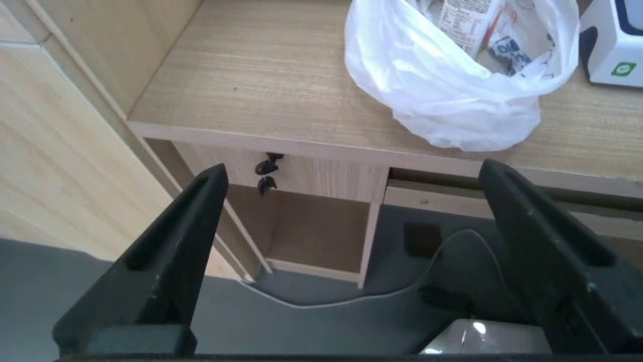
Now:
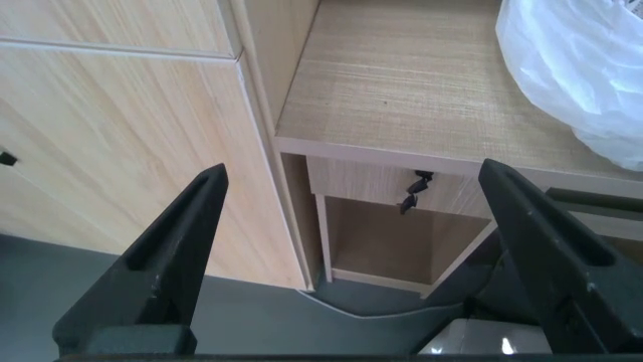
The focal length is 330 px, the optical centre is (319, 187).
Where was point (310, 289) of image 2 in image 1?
[249, 279]
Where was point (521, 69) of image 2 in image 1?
[347, 54]
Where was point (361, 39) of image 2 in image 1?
[232, 31]
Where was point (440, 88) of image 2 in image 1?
[290, 75]
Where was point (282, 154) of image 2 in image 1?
[147, 139]
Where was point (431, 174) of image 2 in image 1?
[281, 156]
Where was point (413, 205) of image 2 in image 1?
[272, 187]
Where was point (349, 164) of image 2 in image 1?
[208, 147]
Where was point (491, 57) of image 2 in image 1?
hidden
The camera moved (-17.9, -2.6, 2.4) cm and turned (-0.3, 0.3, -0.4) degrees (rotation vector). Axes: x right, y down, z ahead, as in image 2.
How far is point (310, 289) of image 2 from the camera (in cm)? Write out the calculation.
In image 1: (249, 279)
Lens distortion: small
With the camera's turn undone = (249, 279) rotated by (0.3, -0.3, 0.4) degrees = (247, 277)
Disparity in x = 247 − 310 = -63 px
Pixels from centre = 247 − 319 = -72 px
Depth = (focal length × move right − pixels from centre × move ahead) / disparity = (330 × (-17.9) − (-72) × 2.4) / (-63) = (-5907 − (-172.8)) / (-63) = -5734.2 / (-63) = 91.0 cm
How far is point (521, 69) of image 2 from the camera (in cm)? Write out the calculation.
In image 1: (347, 54)
Lens distortion: small
With the camera's turn undone = (347, 54) rotated by (0.3, -0.3, 0.4) degrees = (346, 52)
Disparity in x = 346 − 521 = -175 px
Pixels from centre = 346 − 319 = 27 px
Depth = (focal length × move right − pixels from centre × move ahead) / disparity = (330 × (-17.9) − 27 × 2.4) / (-175) = (-5907 − 64.8) / (-175) = -5971.8 / (-175) = 34.1 cm
